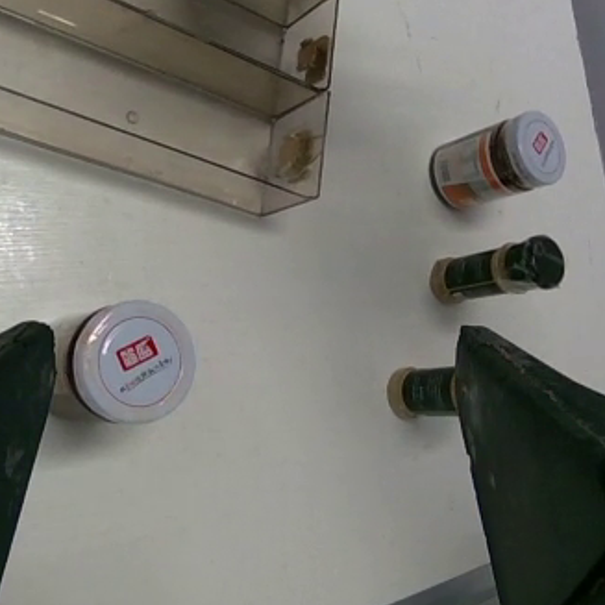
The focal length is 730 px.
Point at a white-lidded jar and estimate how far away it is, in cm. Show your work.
Location: (124, 358)
Edge pixels: (122, 423), (129, 303)
Span in pixels = √((129 - 122)² + (423 - 303)²) = 120 px
Actual span ≈ 5.8 cm
Depth = focal length · actual span / span in pixels = 730 · 5.8 / 120 = 35.3 cm
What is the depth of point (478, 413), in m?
0.131
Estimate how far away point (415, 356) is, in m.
0.594
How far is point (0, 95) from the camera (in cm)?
43.9
